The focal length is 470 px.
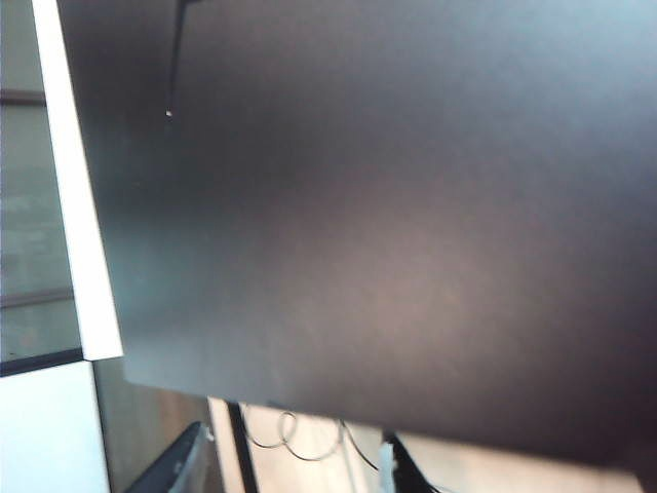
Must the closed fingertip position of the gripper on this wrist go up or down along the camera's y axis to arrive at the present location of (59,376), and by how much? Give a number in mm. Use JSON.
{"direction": "down", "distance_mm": 259}

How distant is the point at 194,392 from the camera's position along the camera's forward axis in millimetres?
150

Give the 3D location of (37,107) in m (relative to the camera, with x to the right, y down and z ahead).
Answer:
(-1.268, -0.588, 1.999)

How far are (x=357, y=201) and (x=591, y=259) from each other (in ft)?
0.122

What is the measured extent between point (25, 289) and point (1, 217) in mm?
301

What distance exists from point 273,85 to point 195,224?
55 millimetres

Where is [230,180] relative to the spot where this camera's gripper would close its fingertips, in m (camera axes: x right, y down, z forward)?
(-0.016, -0.053, 0.015)

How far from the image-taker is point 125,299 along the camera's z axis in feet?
0.699

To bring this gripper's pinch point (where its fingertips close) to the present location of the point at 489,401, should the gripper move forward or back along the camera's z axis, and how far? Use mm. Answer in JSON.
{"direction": "back", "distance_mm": 39}

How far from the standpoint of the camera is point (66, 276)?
6.431ft

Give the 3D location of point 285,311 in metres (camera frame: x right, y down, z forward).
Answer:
(-0.010, 0.014, 0.095)

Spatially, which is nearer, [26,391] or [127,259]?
[127,259]

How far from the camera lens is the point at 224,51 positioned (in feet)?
0.350

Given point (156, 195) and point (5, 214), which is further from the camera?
point (5, 214)

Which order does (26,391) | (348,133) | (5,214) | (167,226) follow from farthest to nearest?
(5,214)
(26,391)
(167,226)
(348,133)

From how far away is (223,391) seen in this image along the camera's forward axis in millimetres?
129

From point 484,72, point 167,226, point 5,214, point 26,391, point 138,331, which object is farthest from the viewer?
point 5,214

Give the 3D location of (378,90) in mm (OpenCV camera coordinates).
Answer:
(6, -23, 68)

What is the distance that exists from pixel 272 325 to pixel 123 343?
0.159 meters

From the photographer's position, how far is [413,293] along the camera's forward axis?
2.58 inches

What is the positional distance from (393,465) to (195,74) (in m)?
0.103

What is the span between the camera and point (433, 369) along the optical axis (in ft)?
0.208

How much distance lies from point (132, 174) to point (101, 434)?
110.8 centimetres

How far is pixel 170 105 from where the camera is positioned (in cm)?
13.8

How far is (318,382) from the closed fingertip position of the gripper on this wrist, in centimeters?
1.5

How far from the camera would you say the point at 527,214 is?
0.166 feet
